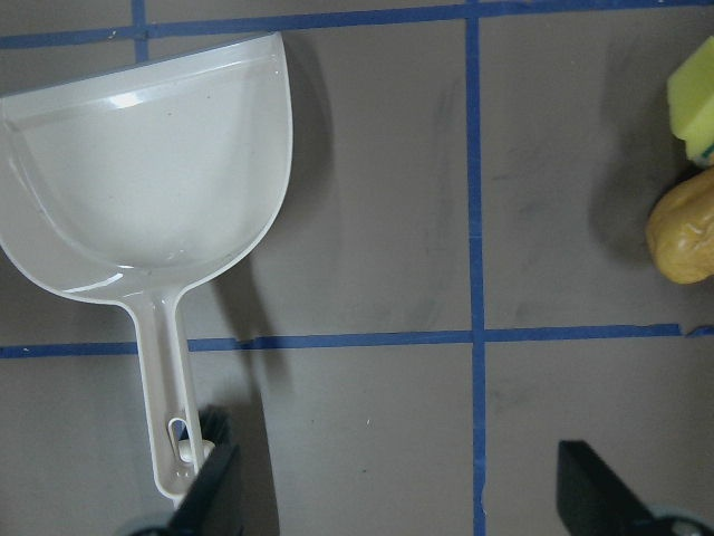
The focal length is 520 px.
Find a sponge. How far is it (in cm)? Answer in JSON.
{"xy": [698, 106], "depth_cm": 33.2}
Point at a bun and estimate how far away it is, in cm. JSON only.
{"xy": [682, 229], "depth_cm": 34.3}
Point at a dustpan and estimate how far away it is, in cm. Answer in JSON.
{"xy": [144, 180], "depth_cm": 39.6}
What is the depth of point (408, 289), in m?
0.400
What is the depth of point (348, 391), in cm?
41.3
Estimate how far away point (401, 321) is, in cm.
40.4
